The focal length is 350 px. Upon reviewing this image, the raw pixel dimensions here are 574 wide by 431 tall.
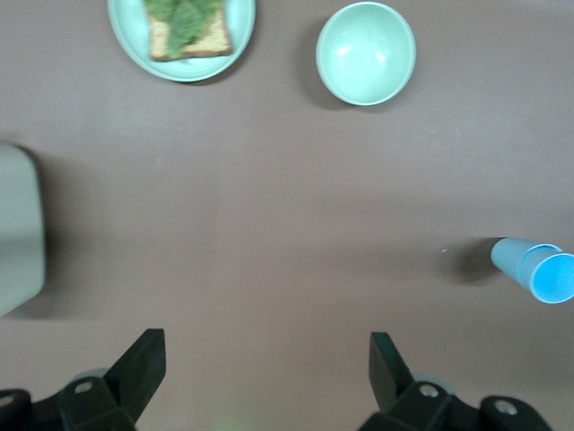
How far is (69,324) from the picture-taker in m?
0.593

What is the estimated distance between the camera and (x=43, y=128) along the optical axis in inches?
20.81

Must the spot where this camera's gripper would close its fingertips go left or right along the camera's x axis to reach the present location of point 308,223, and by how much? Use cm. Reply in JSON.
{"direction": "right", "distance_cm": 4.2}

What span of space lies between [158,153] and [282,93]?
0.707 ft

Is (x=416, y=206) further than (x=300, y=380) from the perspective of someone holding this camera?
No

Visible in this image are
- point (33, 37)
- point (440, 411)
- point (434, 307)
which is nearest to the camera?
point (440, 411)

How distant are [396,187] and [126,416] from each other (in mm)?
540

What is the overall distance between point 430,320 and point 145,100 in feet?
1.981

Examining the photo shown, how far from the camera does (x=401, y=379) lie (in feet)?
0.377

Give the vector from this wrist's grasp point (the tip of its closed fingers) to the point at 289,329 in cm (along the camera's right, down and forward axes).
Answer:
(0.9, 13.1, 44.8)

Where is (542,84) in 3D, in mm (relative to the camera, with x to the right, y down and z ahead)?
(402, -214, 548)

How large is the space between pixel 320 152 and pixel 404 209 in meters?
0.171

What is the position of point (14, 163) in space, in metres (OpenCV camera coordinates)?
(-0.389, -0.079, 0.488)

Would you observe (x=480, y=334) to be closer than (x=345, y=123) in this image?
No

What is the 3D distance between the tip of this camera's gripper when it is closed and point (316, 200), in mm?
418

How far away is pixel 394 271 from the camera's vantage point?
0.599 meters

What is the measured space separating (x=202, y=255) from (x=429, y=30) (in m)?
0.502

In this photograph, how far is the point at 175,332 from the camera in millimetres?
605

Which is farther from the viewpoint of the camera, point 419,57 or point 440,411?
point 419,57

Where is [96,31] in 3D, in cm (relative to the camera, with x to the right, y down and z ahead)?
(-28.4, -27.5, 50.6)

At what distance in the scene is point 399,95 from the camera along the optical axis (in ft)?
1.776

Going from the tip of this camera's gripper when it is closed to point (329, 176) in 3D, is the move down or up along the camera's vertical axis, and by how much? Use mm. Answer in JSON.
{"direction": "up", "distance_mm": 131}

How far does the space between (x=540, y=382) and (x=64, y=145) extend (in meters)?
0.941

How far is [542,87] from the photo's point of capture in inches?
21.63

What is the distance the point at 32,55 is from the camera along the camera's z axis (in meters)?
0.508

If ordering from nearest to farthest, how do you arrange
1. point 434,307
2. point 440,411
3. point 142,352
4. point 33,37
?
1. point 440,411
2. point 142,352
3. point 33,37
4. point 434,307

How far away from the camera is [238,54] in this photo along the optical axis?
0.503 meters
